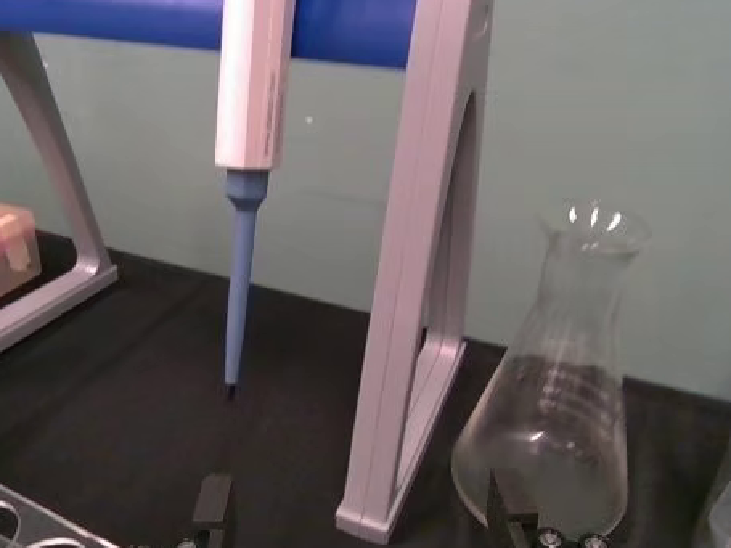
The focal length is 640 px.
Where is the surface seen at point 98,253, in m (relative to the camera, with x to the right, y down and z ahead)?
(-0.207, -0.016, 0.477)

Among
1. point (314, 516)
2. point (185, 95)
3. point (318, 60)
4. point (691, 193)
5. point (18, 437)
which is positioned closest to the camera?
point (318, 60)

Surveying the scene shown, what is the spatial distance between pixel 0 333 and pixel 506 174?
48.2cm

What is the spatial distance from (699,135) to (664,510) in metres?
0.378

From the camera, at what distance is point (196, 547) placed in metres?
0.148

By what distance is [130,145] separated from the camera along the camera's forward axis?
2.735ft

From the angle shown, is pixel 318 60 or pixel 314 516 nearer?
pixel 318 60

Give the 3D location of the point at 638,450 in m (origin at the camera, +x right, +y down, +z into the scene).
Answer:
(0.151, 0.098, 0.359)

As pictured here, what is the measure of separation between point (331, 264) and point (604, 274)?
55.9 centimetres

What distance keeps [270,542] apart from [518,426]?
0.126m

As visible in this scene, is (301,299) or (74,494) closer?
(74,494)

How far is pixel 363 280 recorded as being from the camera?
2.582ft

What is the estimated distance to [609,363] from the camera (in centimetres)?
27.6

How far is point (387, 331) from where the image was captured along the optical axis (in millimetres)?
270

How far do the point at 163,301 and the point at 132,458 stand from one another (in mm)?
164

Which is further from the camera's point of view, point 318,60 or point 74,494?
point 74,494

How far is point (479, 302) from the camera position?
0.729 m

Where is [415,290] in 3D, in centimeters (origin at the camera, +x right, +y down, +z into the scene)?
(2.0, 0.7, 26.3)

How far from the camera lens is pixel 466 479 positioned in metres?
0.309

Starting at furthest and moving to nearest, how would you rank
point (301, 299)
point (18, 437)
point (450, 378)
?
1. point (301, 299)
2. point (450, 378)
3. point (18, 437)

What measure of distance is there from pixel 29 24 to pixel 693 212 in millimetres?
564

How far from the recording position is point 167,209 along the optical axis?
2.818 feet

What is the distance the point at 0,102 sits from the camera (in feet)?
2.963
